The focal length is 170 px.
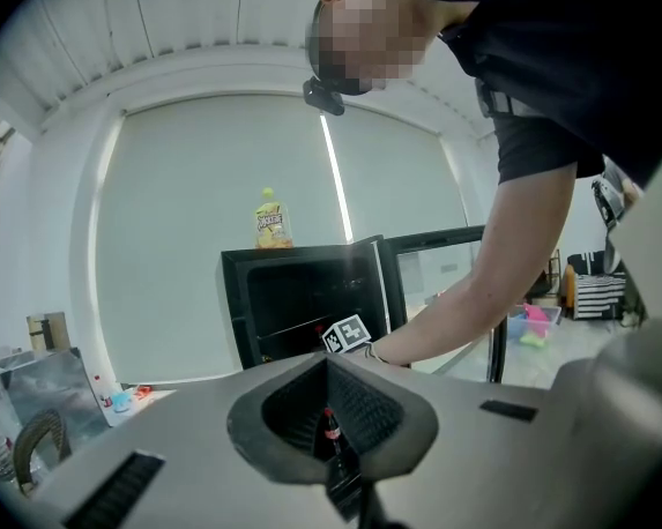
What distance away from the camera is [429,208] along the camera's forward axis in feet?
5.458

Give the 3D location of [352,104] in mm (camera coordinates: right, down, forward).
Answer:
(244, -1677, 1438)

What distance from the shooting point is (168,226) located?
2.742 ft

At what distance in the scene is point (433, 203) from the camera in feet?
5.590

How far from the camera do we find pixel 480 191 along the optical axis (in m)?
1.807

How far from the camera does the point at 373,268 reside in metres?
0.473

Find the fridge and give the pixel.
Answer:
[303, 304]

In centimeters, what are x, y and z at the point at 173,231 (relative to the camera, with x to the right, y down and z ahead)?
(-97.9, -20.7, 84.9)

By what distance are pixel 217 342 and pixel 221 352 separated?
0.226 feet

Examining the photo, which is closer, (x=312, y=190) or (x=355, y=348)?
(x=355, y=348)

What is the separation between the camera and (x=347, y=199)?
1306 mm

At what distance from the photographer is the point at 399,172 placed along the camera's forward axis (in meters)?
1.556

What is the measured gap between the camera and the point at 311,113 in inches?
50.57

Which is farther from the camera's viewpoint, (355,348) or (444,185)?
(444,185)

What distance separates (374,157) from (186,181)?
5.116 ft

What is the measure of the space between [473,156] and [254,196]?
9.670ft

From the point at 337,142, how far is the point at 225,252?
4.980ft

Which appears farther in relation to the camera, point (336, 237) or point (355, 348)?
point (336, 237)
